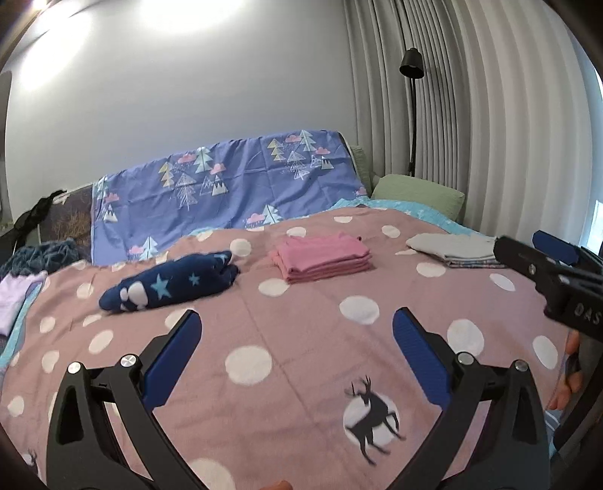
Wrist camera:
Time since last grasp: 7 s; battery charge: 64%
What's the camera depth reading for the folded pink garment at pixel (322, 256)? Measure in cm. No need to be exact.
53
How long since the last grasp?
7 s
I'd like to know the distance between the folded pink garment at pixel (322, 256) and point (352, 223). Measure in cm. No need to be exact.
34
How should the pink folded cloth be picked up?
Grip the whole stack gently from its sides and keep it level so it stays folded.
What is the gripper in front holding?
Nothing, it's empty.
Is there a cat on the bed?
No, there is no cat on the bed.
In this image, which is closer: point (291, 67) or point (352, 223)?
point (352, 223)
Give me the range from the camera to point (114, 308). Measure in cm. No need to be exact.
44
